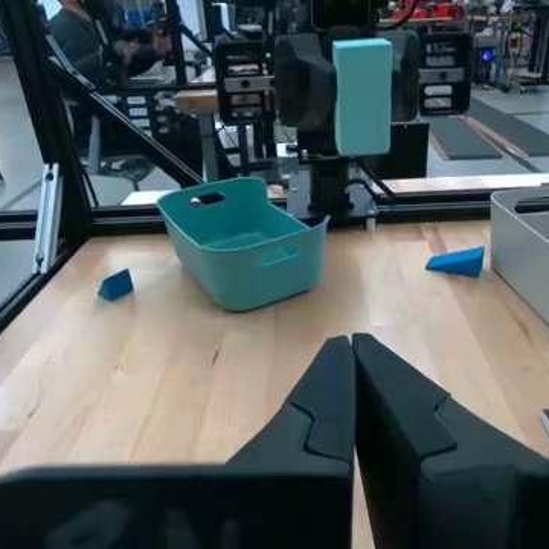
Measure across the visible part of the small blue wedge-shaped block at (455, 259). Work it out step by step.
Real size ≈ 5.6 cm
Edge pixels: (433, 257), (483, 262)
Size in pixels = √((483 - 433)² + (262 - 257)²) = 50 px
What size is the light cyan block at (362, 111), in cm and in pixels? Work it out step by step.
Real size ≈ 6.1 cm
Edge pixels: (362, 40), (362, 154)
Size in pixels = 154 - 40 = 114 px
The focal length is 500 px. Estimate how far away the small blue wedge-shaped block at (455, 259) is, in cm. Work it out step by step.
Distance = focal length × real size / size in pixels = 500 × 5.6 / 50 = 56.0 cm
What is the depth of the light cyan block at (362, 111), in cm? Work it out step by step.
Distance = focal length × real size / size in pixels = 500 × 6.1 / 114 = 26.8 cm
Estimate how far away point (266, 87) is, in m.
0.381
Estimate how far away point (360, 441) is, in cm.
8.7
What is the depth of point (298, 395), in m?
0.075
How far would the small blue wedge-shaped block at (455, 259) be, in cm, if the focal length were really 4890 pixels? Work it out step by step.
Distance = focal length × real size / size in pixels = 4890 × 5.6 / 50 = 547.7 cm
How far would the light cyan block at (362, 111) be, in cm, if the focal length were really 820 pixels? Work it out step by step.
Distance = focal length × real size / size in pixels = 820 × 6.1 / 114 = 43.9 cm
